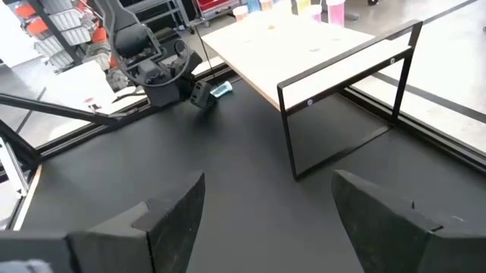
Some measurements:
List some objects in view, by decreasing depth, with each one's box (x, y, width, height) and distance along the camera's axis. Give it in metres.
- orange cup: [232, 5, 16, 16], 0.457 m
- pink cup: [305, 5, 17, 17], 0.348 m

